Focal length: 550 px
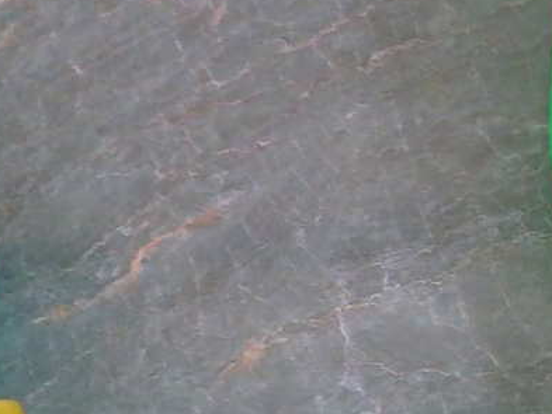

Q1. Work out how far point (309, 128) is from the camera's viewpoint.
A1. 37.1 cm

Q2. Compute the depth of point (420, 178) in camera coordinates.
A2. 33.0 cm

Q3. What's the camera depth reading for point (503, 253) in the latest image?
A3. 29.8 cm

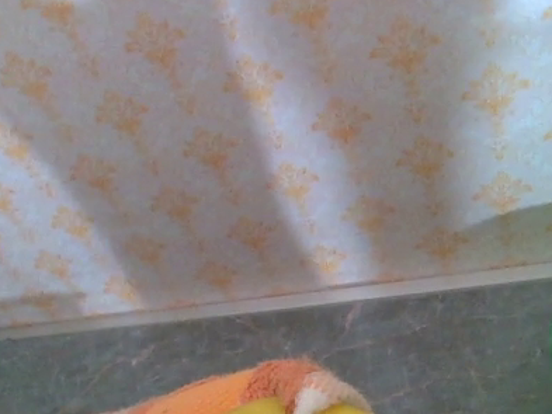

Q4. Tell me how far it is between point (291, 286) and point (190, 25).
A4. 35.3 cm

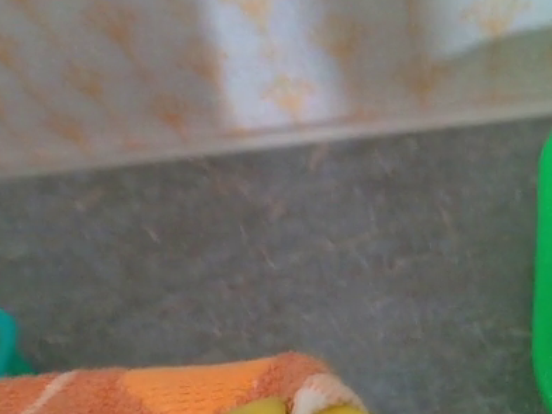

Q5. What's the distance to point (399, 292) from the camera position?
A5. 46.9 cm

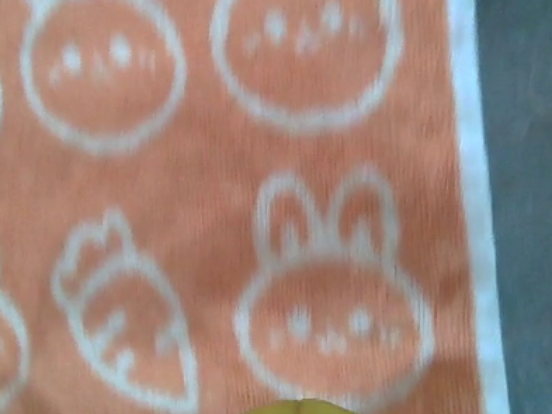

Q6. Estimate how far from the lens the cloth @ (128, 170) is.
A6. 16.1 cm

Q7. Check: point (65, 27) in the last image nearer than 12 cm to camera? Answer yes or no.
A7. No

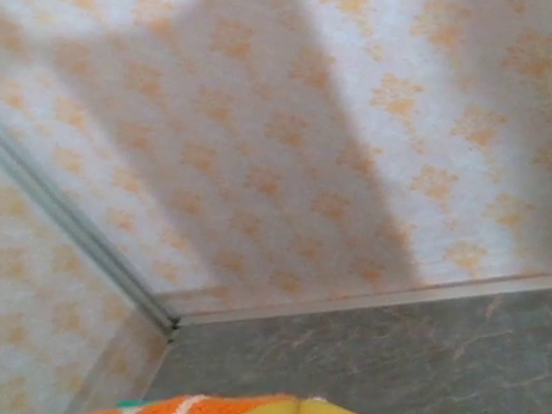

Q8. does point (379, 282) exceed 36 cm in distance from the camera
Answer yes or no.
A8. Yes

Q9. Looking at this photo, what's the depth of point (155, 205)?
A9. 84.3 cm

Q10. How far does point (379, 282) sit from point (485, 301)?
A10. 16.0 cm

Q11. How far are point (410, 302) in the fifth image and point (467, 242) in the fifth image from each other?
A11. 11.8 cm

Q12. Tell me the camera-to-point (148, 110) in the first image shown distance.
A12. 43.4 cm

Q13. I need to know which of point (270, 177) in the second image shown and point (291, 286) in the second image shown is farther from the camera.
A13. Point (291, 286) in the second image shown

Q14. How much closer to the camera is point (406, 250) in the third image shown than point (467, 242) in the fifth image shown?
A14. 20.2 cm

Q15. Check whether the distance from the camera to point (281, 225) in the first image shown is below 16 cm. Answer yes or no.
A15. No

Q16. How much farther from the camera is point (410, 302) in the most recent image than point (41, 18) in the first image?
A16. 22.7 cm

